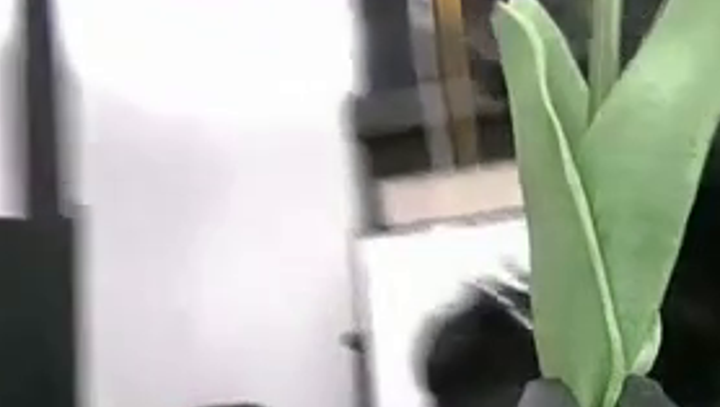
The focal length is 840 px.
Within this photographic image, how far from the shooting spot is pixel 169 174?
3.88 metres

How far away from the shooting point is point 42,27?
3.08 metres

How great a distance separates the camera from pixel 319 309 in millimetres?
3703

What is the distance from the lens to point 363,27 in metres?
4.02

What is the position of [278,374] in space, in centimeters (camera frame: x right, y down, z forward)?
(-33.8, 74.7, 373.9)

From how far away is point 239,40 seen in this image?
4096 millimetres

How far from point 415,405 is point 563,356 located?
10.607ft

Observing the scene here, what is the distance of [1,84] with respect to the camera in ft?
10.00

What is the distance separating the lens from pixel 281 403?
3712 millimetres

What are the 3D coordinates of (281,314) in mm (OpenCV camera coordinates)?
(-326, 492, 3780)

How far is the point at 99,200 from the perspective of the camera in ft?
11.81

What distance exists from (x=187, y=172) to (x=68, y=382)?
1481 mm

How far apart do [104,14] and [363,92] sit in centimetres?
109.2

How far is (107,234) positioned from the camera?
11.817 feet

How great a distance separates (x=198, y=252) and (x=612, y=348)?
394.7cm

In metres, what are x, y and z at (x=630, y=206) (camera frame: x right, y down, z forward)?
(0.035, 0.000, 0.105)

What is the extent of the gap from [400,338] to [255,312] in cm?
80.4
